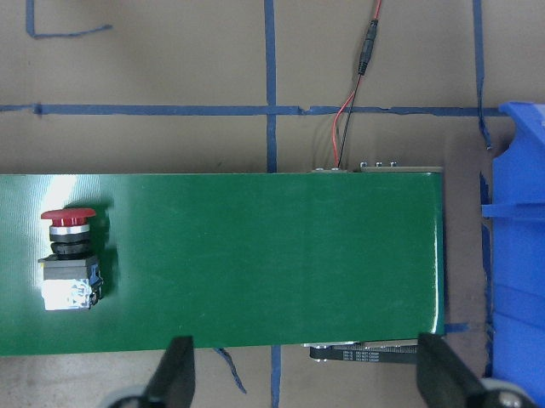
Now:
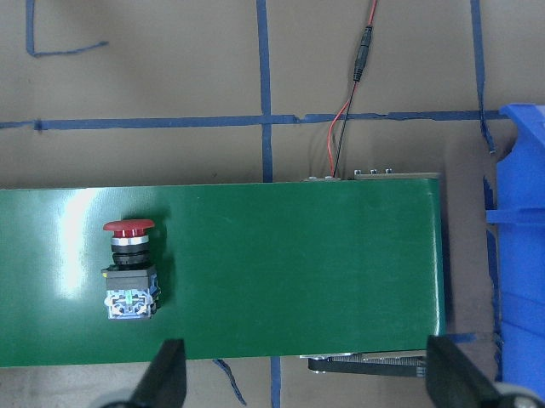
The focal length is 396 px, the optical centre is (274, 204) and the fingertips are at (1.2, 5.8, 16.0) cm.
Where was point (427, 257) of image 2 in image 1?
[427, 249]
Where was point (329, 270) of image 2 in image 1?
[331, 261]
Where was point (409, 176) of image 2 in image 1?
[413, 169]
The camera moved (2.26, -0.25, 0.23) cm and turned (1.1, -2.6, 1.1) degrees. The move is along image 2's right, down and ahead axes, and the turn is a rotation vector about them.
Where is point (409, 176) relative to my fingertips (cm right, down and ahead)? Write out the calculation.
In image 1: (413, 169)
Lens distortion: small
Corrected for the turn = (413, 169) rotated by (-1.1, 2.6, -1.1) degrees = (433, 173)
Disparity in x = 433 - 409 = 24 px
Pixels from centre = 433 - 274 = 159 px
Depth = (focal length * move right - pixels from centre * move ahead) / disparity = (396 * 2.26 - 159 * 0.23) / 24 = (894.96 - 36.57) / 24 = 858.39 / 24 = 35.8 cm
Right of the camera = (x - centre x) * depth / focal length = (409 - 274) * 35.8 / 396 = 12.2 cm
Down from the camera = (y - centre y) * depth / focal length = (176 - 204) * 35.8 / 396 = -2.5 cm
Offset = (right, down, depth) - fingertips = (12.2, -2.5, 35.8) - (1.2, 5.8, 16.0) = (11.0, -8.3, 19.8) cm
Would the fingertips close on that exact spot? no
